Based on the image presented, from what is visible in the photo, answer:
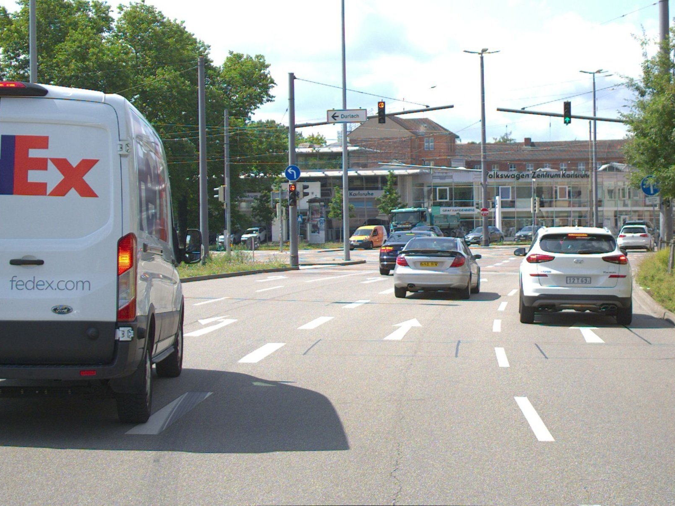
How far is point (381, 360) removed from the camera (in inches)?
677

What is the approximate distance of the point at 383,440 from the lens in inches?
418

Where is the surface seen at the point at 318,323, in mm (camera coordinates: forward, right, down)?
(23468, -306, 1135)

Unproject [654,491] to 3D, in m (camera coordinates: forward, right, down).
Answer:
(8.67, 1.90, 1.43)

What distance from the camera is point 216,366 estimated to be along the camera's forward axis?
16.2m

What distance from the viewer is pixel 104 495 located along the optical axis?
27.5ft

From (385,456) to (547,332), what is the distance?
12.5 metres

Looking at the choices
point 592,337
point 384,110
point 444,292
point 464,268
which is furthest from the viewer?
point 384,110

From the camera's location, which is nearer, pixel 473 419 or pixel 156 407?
pixel 156 407

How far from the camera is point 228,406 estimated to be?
498 inches

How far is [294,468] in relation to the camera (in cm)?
934

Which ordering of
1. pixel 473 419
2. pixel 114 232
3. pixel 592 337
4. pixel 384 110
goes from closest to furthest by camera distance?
1. pixel 114 232
2. pixel 473 419
3. pixel 592 337
4. pixel 384 110

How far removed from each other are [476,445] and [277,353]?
776 cm

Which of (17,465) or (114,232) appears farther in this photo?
(114,232)

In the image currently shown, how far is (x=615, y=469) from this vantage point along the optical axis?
373 inches

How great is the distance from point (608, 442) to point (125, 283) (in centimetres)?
373

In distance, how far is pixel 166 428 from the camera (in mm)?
11190

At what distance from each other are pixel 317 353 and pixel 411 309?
946 cm

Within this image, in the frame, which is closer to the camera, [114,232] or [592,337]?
[114,232]

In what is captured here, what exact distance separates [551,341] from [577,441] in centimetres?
975

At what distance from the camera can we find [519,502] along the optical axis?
825 centimetres

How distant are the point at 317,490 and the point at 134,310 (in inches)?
87.7

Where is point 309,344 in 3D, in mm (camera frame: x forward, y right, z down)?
(19576, -382, 1227)
